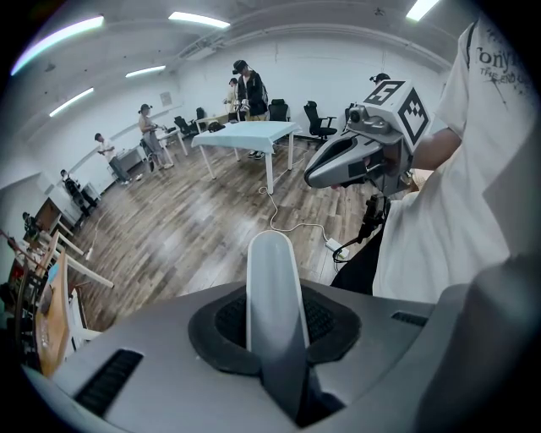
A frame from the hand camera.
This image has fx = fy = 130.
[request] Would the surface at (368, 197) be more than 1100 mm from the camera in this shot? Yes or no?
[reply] Yes.
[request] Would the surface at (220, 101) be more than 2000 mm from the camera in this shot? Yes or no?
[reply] Yes.
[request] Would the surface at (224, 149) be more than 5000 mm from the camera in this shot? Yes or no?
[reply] No.
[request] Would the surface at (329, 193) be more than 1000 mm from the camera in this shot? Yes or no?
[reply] Yes.
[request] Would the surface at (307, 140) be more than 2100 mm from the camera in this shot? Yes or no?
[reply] Yes.
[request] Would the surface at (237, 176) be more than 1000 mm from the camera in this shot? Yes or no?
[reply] Yes.
